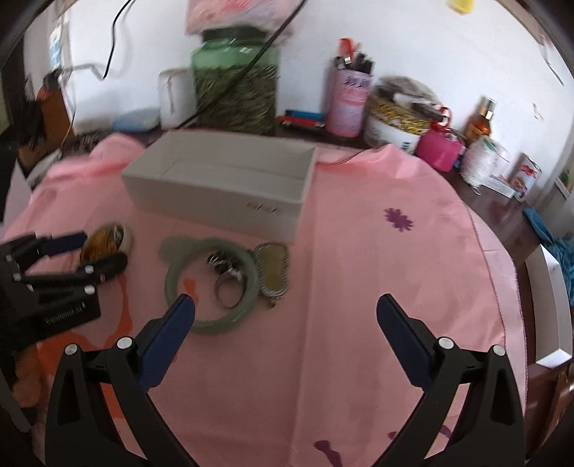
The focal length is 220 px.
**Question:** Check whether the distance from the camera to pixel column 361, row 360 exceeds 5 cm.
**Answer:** Yes.

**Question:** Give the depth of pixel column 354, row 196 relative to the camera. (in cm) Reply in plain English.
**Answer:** Pixel column 354, row 196 sits about 23.2 cm away.

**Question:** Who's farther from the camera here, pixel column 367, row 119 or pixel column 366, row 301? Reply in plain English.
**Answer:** Pixel column 367, row 119 lies farther out.

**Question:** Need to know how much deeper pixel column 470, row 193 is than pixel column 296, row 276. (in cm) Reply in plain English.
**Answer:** It's 12.0 cm deeper.

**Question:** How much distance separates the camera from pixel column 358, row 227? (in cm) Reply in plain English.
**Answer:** Around 20.3 cm.

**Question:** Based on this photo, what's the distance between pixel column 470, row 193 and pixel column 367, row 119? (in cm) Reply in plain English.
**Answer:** They're about 23.1 cm apart.

